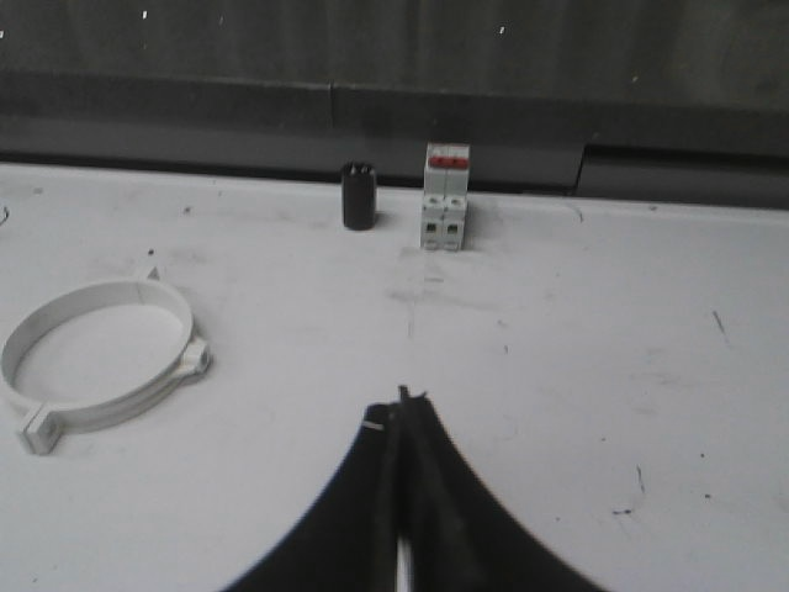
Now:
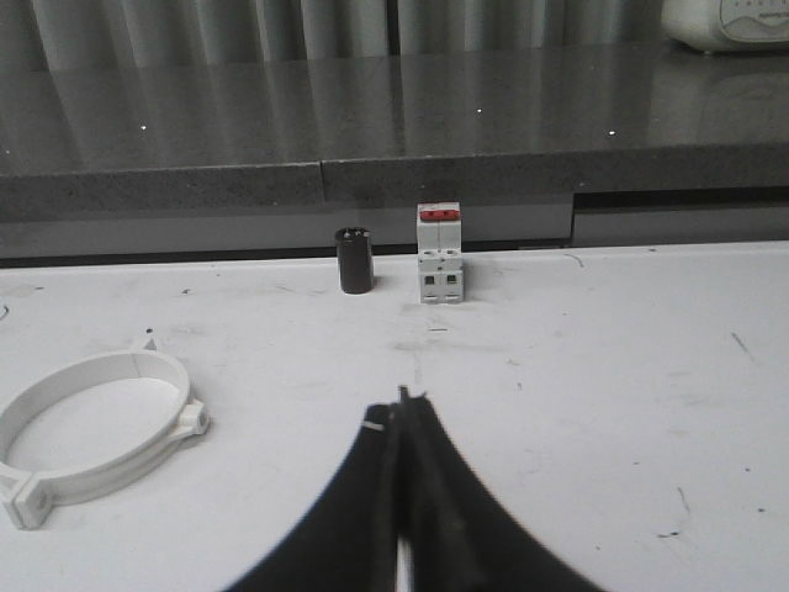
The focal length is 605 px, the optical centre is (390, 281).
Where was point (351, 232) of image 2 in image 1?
[358, 168]
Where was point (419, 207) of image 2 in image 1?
[429, 149]
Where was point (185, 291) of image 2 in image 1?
[186, 210]
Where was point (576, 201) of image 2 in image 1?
[587, 150]
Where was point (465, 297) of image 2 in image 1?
[464, 246]
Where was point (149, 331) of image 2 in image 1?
[151, 252]
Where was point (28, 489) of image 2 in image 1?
[39, 419]
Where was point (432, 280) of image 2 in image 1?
[433, 228]
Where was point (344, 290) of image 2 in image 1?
[345, 226]
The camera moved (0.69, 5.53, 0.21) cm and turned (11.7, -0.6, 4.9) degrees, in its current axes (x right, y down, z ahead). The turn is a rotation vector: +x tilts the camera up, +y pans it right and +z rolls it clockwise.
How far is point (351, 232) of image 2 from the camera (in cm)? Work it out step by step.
Same point in image 1: (358, 168)
Lens distortion: small
With the camera's turn undone = (358, 168) rotated by (-11.7, 0.6, -4.9) degrees = (361, 296)
Shift in y = 296 - 232 = 64 px
Pixels from centre = 296 - 281 = 15 px
Depth = (focal length × move down - pixels from centre × move ahead) / shift = (605 × 5.53 - 15 × 0.21) / 64 = (3345.65 - 3.15) / 64 = 3342.5 / 64 = 52.2 cm
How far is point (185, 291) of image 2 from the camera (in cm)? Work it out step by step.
Same point in image 1: (186, 210)
Lens distortion: small
With the camera's turn undone = (186, 210) rotated by (-11.7, 0.6, -4.9) degrees = (193, 351)
Shift in y = 351 - 291 = 60 px
Pixels from centre = 351 - 281 = 70 px
Depth = (focal length × move down - pixels from centre × move ahead) / shift = (605 × 5.53 - 70 × 0.21) / 60 = (3345.65 - 14.7) / 60 = 3330.95 / 60 = 55.5 cm
